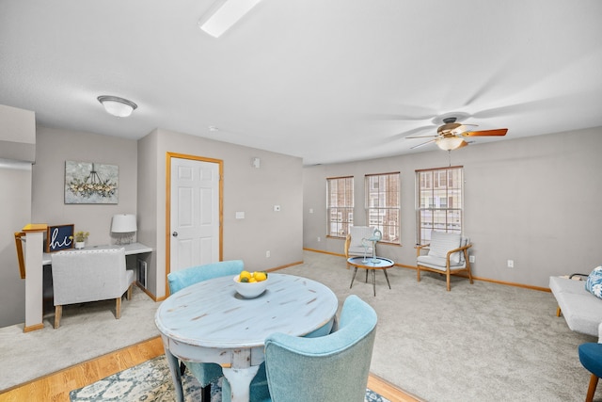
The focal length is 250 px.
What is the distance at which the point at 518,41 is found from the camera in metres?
1.69

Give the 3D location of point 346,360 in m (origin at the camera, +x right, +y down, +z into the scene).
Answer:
(0.16, 0.57, 0.89)

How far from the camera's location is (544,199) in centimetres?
398

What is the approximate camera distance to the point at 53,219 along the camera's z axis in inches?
137

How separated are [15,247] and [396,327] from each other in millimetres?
4612

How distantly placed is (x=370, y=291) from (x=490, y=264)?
2.40 m

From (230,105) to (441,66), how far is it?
2082 millimetres

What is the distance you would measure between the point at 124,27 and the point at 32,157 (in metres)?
2.55

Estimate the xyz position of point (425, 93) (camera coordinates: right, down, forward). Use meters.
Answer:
(1.24, -1.07, 2.47)

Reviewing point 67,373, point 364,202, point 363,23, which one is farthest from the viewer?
point 364,202

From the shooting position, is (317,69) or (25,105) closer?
(317,69)

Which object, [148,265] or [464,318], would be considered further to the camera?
[148,265]

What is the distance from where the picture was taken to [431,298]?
3.63 metres

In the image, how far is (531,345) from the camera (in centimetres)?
242

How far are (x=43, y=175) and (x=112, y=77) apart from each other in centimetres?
239

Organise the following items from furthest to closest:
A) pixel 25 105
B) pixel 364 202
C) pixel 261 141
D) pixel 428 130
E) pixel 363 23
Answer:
1. pixel 364 202
2. pixel 261 141
3. pixel 428 130
4. pixel 25 105
5. pixel 363 23

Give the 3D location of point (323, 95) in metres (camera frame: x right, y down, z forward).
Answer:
(0.23, -1.09, 2.55)

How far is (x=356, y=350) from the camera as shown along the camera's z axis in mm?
909

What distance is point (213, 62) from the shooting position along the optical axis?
1.95 meters

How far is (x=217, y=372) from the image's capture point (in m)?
1.45

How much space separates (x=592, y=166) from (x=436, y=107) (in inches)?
114

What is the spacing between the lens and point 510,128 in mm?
3604
